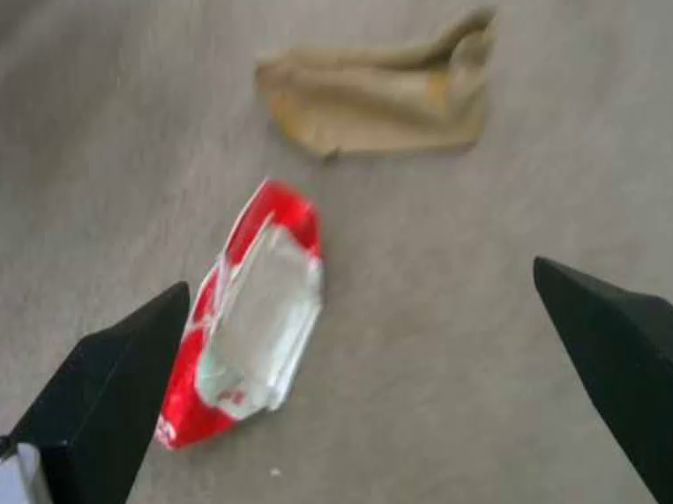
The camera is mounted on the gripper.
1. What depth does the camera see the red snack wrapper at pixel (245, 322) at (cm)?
Somewhere near 27.5 cm.
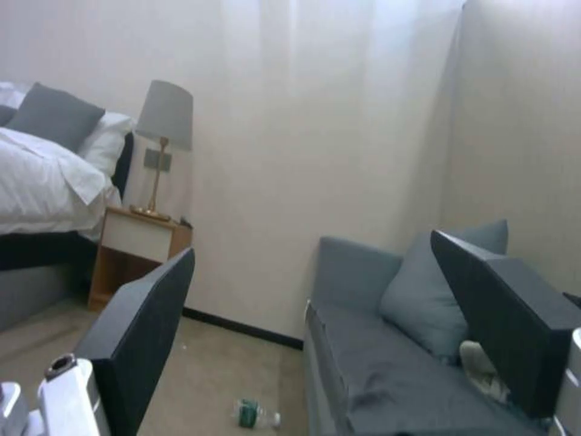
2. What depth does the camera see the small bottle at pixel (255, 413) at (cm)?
Somewhere near 105.2 cm.
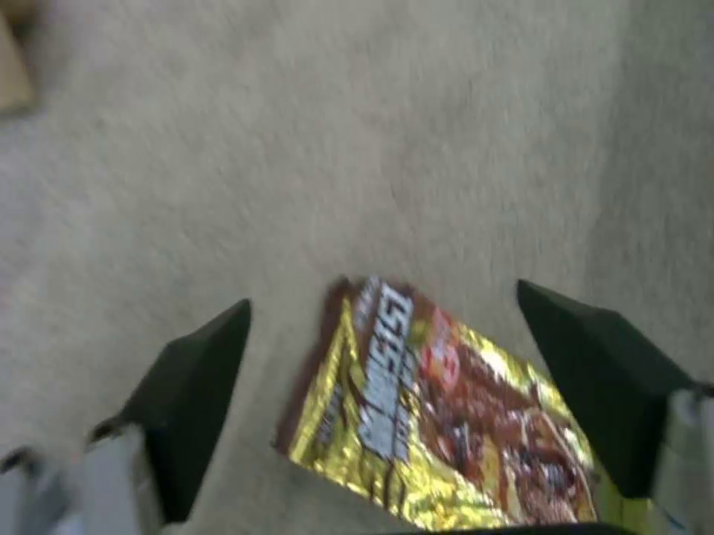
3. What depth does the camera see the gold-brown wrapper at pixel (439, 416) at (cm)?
Somewhere near 16.8 cm.
